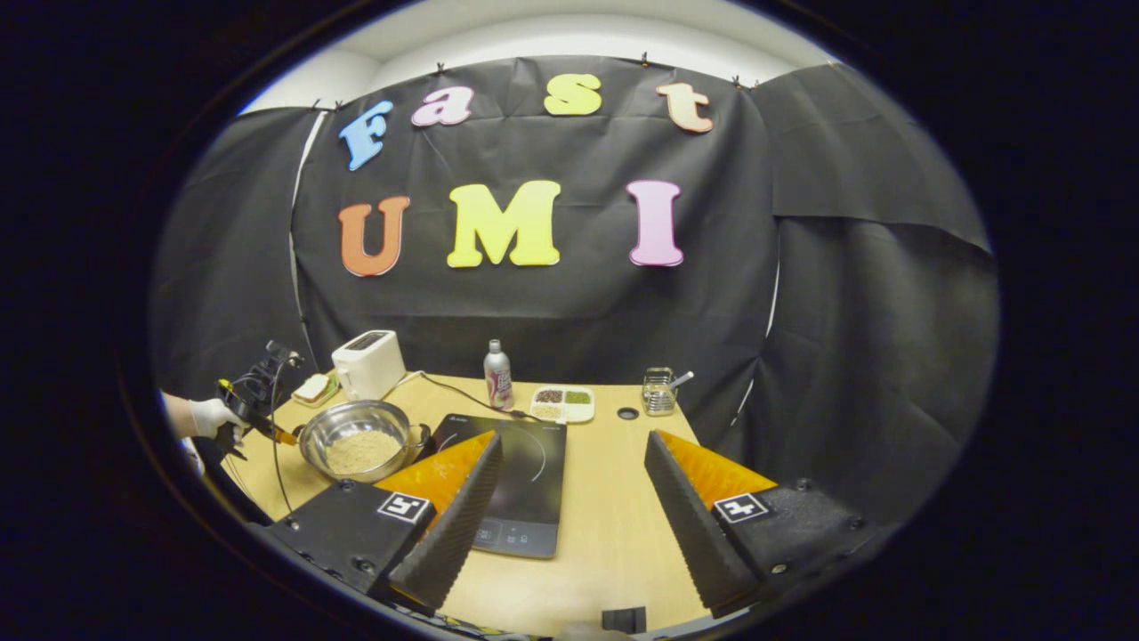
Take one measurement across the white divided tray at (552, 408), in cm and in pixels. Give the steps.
Physical size ≈ 15.5 cm
Edges: (531, 404), (593, 404)
Apparent size = 593 - 531 = 62 px
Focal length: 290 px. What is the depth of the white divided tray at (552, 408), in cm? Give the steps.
Depth = focal length * physical size / apparent size = 290 * 15.5 / 62 = 72.5 cm
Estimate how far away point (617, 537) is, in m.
0.305
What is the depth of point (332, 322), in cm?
84.6
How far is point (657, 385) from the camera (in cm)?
65.8
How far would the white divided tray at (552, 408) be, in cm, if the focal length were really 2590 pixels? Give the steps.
Depth = focal length * physical size / apparent size = 2590 * 15.5 / 62 = 647.5 cm
